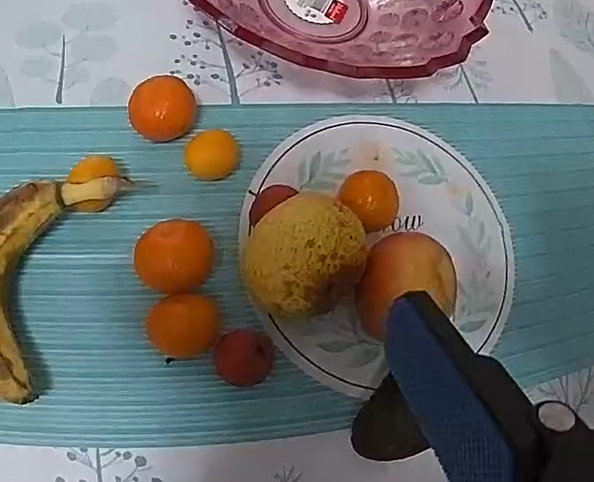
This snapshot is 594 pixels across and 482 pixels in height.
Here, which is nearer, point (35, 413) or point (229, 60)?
point (35, 413)

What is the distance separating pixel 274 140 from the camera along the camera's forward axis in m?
0.384

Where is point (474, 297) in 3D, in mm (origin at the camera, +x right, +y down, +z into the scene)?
(125, 42, 374)

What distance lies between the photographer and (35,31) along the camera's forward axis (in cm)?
37.2

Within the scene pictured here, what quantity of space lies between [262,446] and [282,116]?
0.225 m

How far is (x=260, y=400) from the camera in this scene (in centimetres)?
31.6

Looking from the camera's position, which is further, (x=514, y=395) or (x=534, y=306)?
(x=534, y=306)

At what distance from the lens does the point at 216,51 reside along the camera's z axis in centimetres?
40.3

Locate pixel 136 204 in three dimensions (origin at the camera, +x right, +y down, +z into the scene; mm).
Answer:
(-101, -23, 341)

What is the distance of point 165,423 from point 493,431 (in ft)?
0.819

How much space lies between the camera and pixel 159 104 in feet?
1.091

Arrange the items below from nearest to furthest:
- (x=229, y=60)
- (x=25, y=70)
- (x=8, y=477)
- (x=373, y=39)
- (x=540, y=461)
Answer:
(x=540, y=461)
(x=8, y=477)
(x=25, y=70)
(x=229, y=60)
(x=373, y=39)

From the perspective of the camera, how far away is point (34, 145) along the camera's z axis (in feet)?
1.109

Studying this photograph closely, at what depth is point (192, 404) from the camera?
0.305 meters

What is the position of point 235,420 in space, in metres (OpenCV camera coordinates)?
(-0.031, 0.104, 0.308)

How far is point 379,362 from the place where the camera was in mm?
342

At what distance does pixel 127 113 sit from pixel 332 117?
0.493 ft

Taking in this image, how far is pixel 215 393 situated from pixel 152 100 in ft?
0.605

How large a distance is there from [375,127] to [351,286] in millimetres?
149

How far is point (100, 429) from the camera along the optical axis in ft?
0.938

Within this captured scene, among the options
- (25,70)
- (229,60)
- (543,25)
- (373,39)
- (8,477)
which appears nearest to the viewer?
(8,477)

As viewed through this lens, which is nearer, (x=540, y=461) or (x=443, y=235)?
(x=540, y=461)

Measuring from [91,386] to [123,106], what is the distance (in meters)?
0.194
